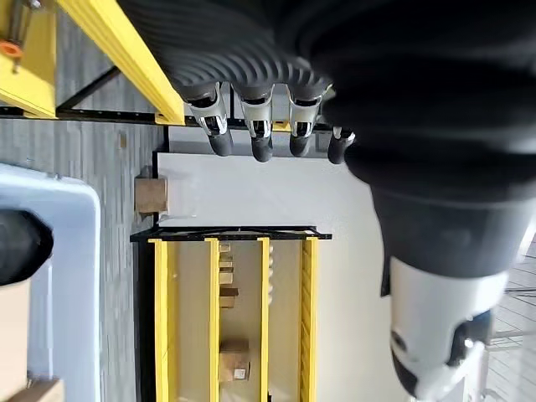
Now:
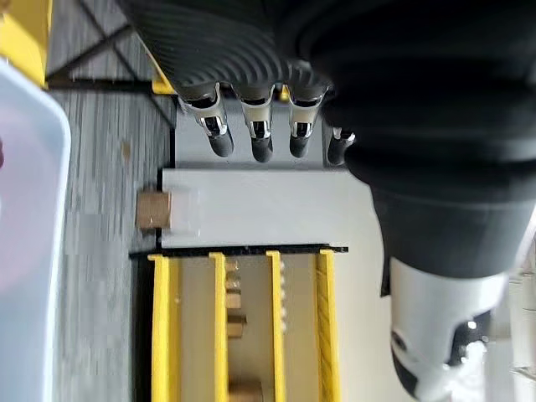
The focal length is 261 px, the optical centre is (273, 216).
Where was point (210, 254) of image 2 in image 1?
[206, 239]
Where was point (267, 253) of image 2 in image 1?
[258, 238]
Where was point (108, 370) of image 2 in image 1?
[118, 338]
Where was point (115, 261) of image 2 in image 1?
[118, 246]
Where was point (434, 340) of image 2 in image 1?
on the gripper
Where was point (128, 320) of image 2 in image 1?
[132, 295]
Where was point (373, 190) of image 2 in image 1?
on the gripper
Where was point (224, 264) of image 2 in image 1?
[218, 247]
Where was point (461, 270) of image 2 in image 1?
on the gripper
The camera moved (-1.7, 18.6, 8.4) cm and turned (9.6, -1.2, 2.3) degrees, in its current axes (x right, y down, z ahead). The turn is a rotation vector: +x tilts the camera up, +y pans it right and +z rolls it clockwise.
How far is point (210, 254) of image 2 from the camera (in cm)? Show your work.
Same point in image 1: (206, 239)
Lens distortion: small
Corrected for the turn = (206, 239) rotated by (-9.6, 1.2, -2.3) degrees = (212, 287)
Shift in y = 287 - 254 = 33 px
Pixels from centre = 287 - 216 = 71 px
Depth = (focal length × move down - pixels from centre × move ahead) / shift = (261 × 18.6 - 71 × 8.4) / 33 = (4854.6 - 596.4) / 33 = 4258.2 / 33 = 129.0 cm
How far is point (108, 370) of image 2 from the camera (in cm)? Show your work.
Same point in image 1: (118, 338)
Lens distortion: small
Corrected for the turn = (118, 338) rotated by (-9.6, 1.2, -2.3) degrees = (116, 401)
Shift in y = 401 - 370 = 31 px
Pixels from centre = 401 - 216 = 185 px
Depth = (focal length × move down - pixels from centre × move ahead) / shift = (261 × 18.6 - 185 × 8.4) / 31 = (4854.6 - 1554) / 31 = 3300.6 / 31 = 106.5 cm
